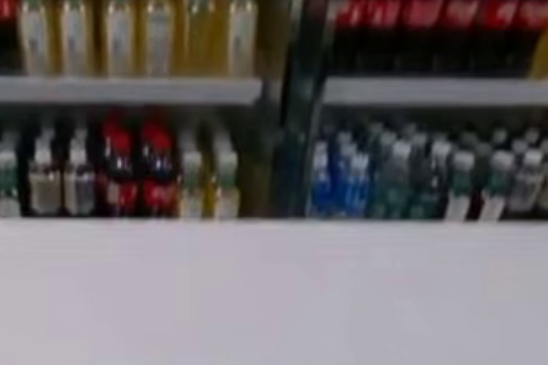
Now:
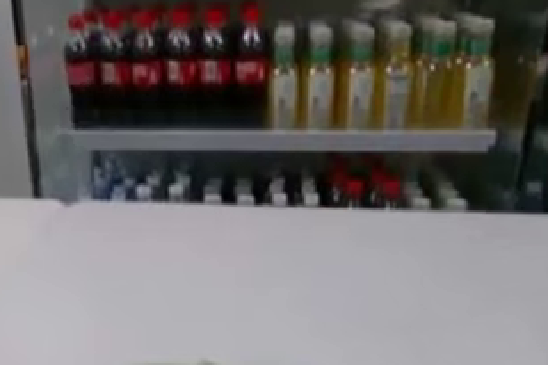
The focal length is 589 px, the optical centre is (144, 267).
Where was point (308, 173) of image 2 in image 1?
[82, 124]
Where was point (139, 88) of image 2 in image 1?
out of view
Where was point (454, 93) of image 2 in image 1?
[218, 38]
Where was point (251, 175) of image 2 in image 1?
[20, 126]
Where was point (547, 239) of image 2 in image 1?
[214, 261]
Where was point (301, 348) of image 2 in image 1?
out of view
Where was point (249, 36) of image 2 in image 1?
out of view
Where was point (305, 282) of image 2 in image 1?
out of view
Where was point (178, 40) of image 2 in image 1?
out of view
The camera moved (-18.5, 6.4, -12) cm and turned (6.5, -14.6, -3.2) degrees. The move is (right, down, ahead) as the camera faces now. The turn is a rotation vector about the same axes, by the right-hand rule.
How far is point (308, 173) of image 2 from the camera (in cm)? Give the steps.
Match in image 1: (82, 124)
Lens distortion: small
Corrected for the turn = (82, 124) rotated by (-6.5, 14.6, 3.2) degrees = (239, 194)
Shift in x = 239 - 308 = -69 px
Pixels from centre = 239 - 144 = 95 px
Depth = (focal length * move right - pixels from centre * move ahead) / shift = (589 * (-18.5) - 95 * (-12)) / (-69) = (-10896.5 - (-1140)) / (-69) = -9756.5 / (-69) = 141.4 cm
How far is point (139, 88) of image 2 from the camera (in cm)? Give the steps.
Match in image 1: out of view, so can't triangulate
Depth by eye ~ 123.9 cm
